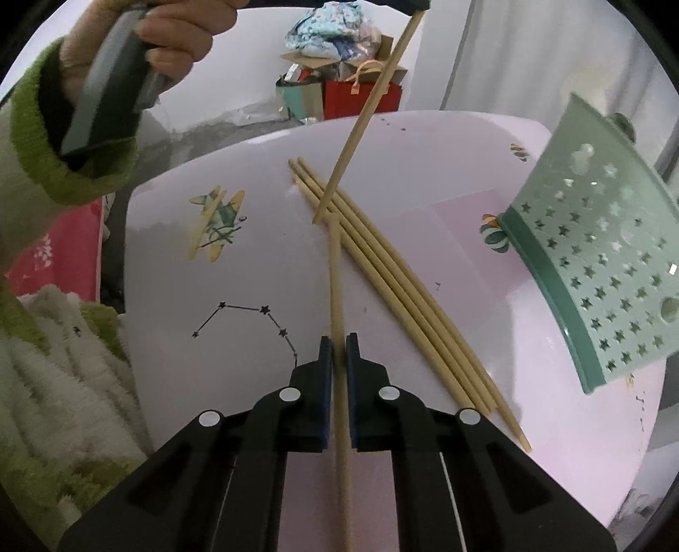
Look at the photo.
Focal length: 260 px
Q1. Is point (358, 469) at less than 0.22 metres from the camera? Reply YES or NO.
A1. YES

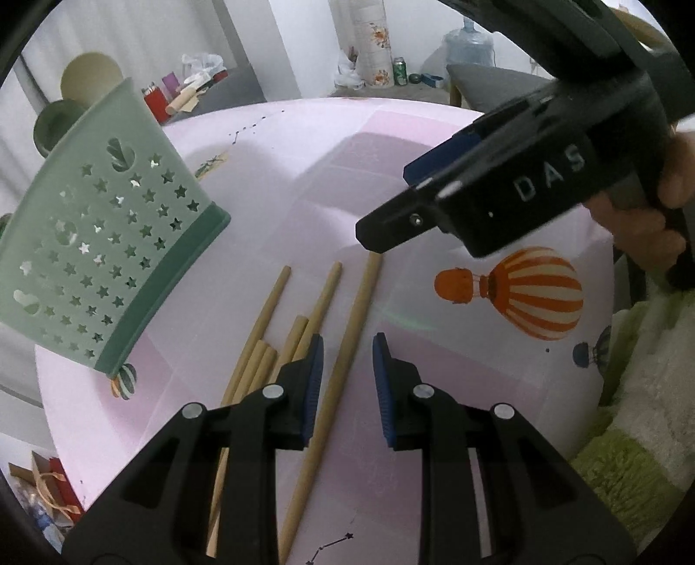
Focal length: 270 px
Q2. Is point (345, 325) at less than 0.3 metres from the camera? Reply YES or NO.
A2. YES

